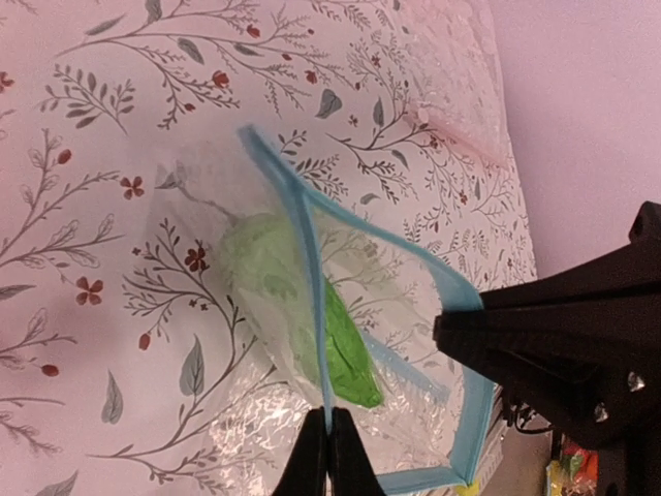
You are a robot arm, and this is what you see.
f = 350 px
Q1. What distance separates pixel (x=562, y=216) from the camera?
(A) 281 mm
(B) 1141 mm
(C) 567 mm
A1. C

Q2. What distance separates pixel (x=592, y=80) from the camera?
(A) 63 mm
(B) 236 mm
(C) 122 mm
(D) 456 mm
A2. D

Q3. What distance separates pixel (x=524, y=441) from the camera?
(A) 1065 mm
(B) 485 mm
A3. B

Q4. What distance separates pixel (x=118, y=226) from the camera?
(A) 69 mm
(B) 148 mm
(C) 32 mm
(D) 318 mm
A4. B

Q5. What distance separates pixel (x=397, y=359) from the camera?
(A) 266 mm
(B) 673 mm
(C) 423 mm
A5. A

Q6. What distance separates pixel (x=189, y=451) from the camera?
(A) 154 mm
(B) 81 mm
A6. A

Q7. What is the distance between the camera and pixel (x=293, y=245)?
(A) 206 mm
(B) 722 mm
(C) 1352 mm
(D) 385 mm
A7. A

Q8. What's the spatial distance between pixel (x=592, y=80) and pixel (x=118, y=226)?
(A) 707 mm
(B) 2269 mm
(C) 1266 mm
(D) 4064 mm
A8. A

